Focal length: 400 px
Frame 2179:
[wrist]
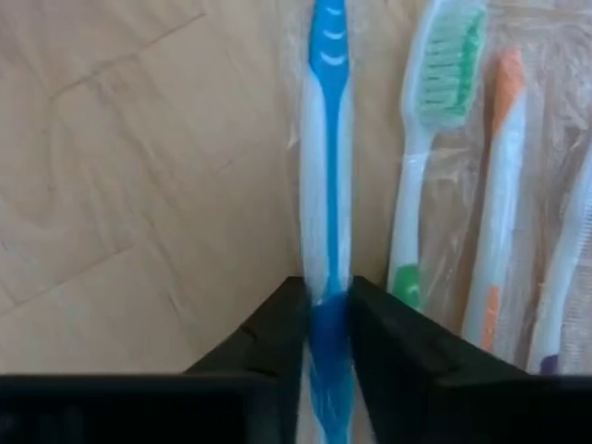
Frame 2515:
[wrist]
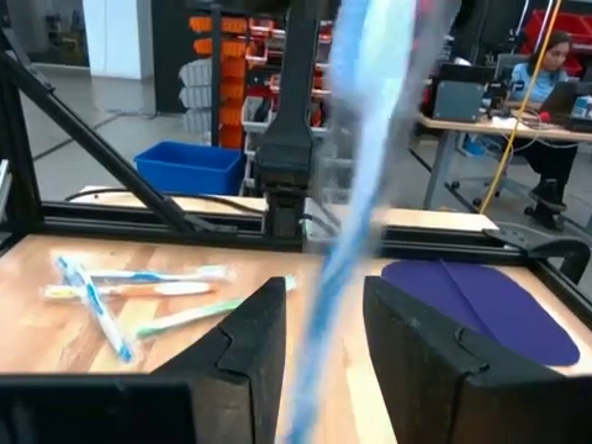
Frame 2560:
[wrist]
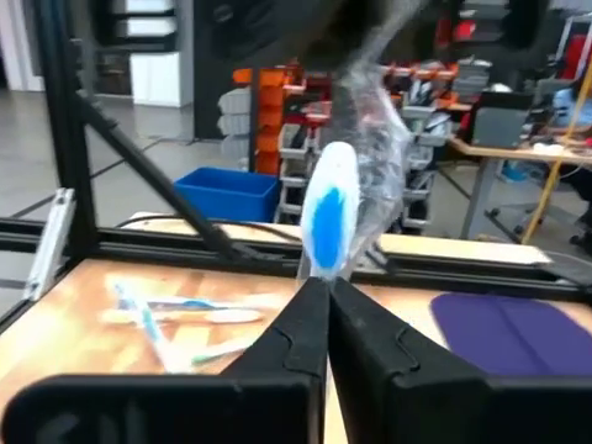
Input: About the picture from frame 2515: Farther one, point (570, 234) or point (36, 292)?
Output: Point (570, 234).
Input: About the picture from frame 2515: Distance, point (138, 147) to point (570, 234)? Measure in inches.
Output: 126.9 inches.
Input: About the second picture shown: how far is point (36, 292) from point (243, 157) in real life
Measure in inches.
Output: 80.8 inches.
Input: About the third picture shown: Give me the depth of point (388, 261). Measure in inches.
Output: 22.8 inches.
